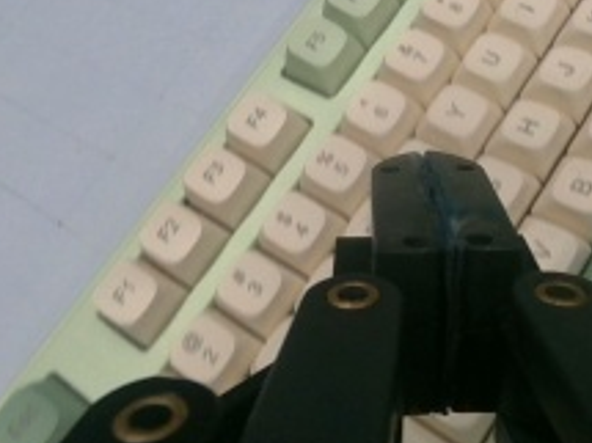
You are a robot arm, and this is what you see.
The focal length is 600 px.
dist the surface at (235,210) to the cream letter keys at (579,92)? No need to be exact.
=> 4 in.
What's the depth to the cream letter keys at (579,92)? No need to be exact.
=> 6 in.
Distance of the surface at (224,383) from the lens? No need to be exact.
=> 6 in.
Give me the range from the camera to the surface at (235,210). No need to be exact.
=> 6 in.
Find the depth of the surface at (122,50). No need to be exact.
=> 10 in.
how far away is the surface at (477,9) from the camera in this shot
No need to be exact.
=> 6 in.
